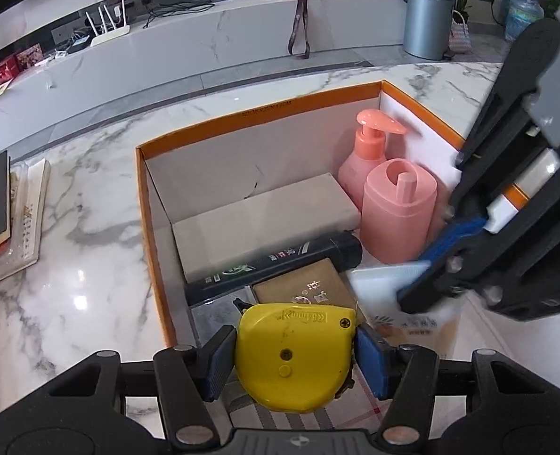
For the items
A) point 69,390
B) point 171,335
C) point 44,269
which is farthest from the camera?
point 44,269

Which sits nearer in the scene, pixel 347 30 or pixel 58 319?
pixel 58 319

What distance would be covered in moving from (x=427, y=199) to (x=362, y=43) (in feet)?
5.66

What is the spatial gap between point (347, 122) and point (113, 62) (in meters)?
1.51

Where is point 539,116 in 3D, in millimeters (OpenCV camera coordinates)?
(87, -40, 91)

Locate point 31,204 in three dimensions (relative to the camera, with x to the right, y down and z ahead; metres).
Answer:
(-0.328, -0.035, 0.381)

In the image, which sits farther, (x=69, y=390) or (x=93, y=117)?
(x=93, y=117)

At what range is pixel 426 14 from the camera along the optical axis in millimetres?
1393

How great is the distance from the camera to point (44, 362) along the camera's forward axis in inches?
9.78

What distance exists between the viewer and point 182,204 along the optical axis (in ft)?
0.95

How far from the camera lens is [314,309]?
5.78 inches

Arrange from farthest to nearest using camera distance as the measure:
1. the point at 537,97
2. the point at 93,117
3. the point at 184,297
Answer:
1. the point at 93,117
2. the point at 184,297
3. the point at 537,97

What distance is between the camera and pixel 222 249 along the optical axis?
10.77 inches

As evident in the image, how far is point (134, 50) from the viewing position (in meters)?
1.36

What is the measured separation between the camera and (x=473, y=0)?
1.78m

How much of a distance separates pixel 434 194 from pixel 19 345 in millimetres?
395

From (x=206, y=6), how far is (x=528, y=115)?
5.749ft

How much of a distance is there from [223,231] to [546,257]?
0.24m

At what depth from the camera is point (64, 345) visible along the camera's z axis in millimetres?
260

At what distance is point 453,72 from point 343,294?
546mm

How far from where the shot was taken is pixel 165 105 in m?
1.39

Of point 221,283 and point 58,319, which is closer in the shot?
point 221,283

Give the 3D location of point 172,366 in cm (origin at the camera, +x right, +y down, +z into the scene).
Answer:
(-3.0, 3.7, 8.8)
